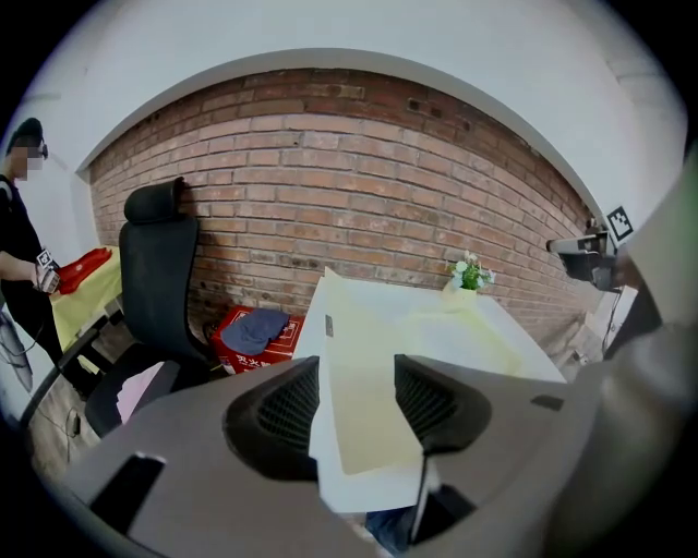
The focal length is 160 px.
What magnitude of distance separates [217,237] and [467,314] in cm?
100.4

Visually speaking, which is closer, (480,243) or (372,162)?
(372,162)

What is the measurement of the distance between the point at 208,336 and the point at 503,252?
140.3 cm

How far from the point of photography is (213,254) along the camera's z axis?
575mm

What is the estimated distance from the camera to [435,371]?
65 millimetres

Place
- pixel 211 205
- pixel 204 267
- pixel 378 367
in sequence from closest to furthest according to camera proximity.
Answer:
pixel 378 367, pixel 211 205, pixel 204 267

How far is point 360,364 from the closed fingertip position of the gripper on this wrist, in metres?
0.25

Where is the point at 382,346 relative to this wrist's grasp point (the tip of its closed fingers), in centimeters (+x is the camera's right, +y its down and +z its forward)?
(6.5, 11.0, 26.8)

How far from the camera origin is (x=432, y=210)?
20.12 inches

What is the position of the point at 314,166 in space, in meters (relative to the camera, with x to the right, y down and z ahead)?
(-0.116, -0.352, 0.449)

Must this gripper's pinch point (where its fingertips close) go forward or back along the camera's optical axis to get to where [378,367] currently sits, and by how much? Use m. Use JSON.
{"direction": "forward", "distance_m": 0.213}

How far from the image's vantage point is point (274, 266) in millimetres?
605

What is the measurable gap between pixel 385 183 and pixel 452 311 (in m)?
0.49

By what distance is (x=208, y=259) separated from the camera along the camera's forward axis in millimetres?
585

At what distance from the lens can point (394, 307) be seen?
51.5 cm

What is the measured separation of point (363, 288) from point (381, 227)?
22.4 cm

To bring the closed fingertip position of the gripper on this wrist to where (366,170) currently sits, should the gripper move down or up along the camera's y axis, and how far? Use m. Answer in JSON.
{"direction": "up", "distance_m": 0.390}

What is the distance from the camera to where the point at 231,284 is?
64.4cm

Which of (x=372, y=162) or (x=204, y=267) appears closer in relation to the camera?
(x=372, y=162)

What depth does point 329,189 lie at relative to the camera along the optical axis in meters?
0.49

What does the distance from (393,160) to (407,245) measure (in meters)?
0.29

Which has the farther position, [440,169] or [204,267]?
[204,267]

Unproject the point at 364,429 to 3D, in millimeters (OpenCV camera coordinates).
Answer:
(21, 243, 208)

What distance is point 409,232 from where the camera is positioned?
548mm

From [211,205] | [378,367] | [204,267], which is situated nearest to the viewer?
[378,367]

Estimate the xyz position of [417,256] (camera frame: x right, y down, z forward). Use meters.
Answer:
(0.243, -0.083, 0.588)
